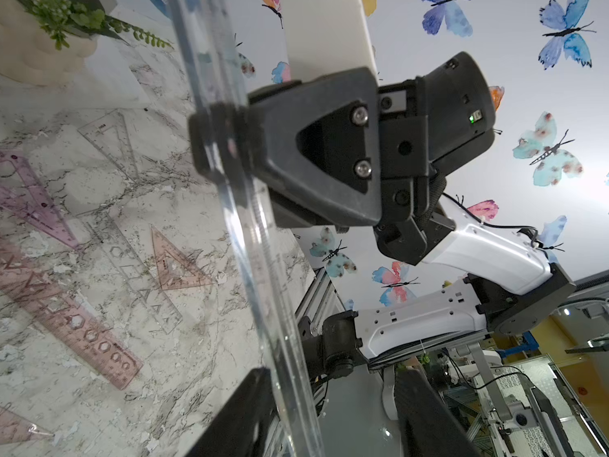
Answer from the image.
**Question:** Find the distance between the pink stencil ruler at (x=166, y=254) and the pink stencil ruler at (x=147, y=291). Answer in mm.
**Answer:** 58

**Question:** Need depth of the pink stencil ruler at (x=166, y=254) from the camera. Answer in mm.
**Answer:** 380

